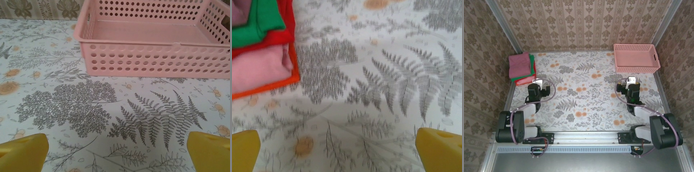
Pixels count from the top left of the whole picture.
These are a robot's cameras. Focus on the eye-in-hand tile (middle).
[INFO] Euclidean distance to the stacked t-shirts at pixel (248,58) from fingertips (centimeters): 13.7
